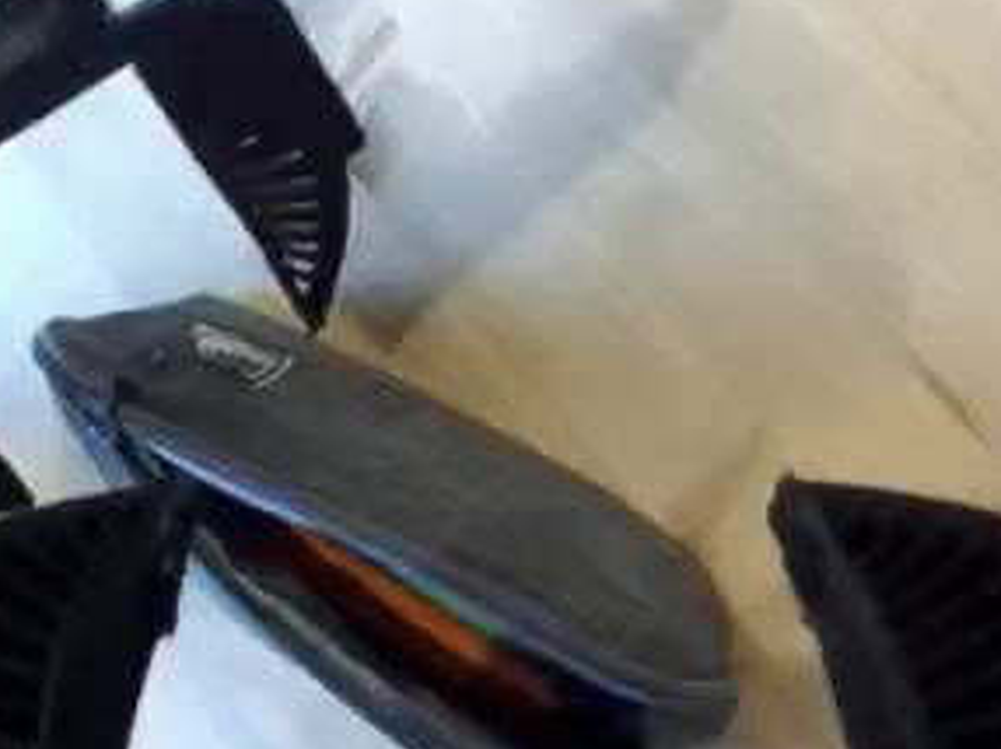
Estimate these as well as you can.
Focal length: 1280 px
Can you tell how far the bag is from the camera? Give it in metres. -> 0.349 meters.
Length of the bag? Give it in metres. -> 0.235 meters.
